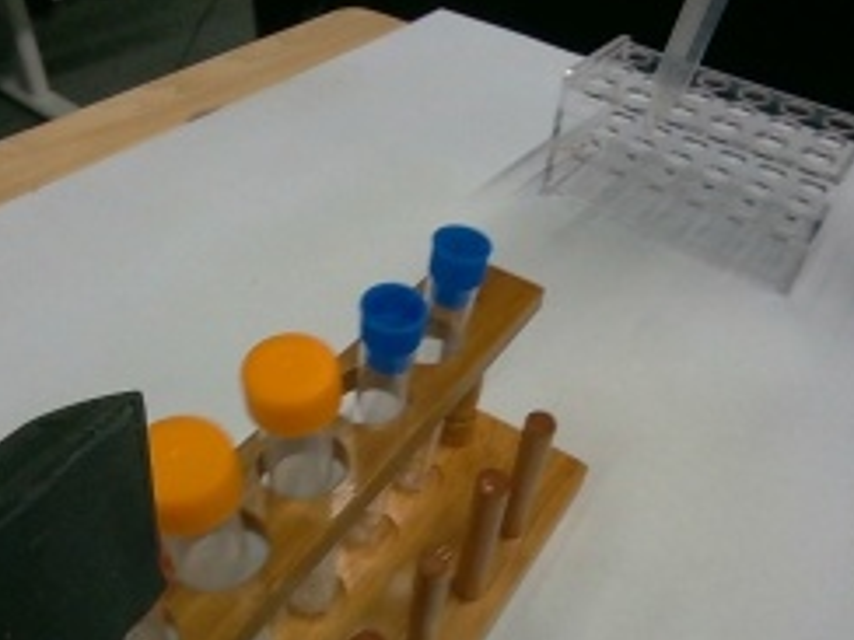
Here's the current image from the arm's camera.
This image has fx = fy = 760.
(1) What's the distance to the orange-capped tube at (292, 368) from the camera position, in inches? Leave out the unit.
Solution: 6.3
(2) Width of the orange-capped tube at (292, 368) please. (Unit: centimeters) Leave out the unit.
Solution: 1.7
